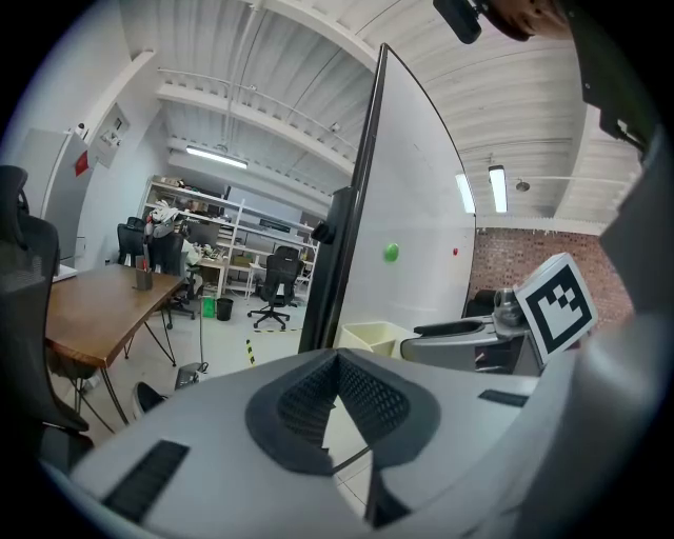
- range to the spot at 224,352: 1.49 metres.
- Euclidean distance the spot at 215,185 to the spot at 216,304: 4.33 metres.
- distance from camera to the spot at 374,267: 0.27 metres.
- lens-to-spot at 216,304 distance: 2.25 metres.
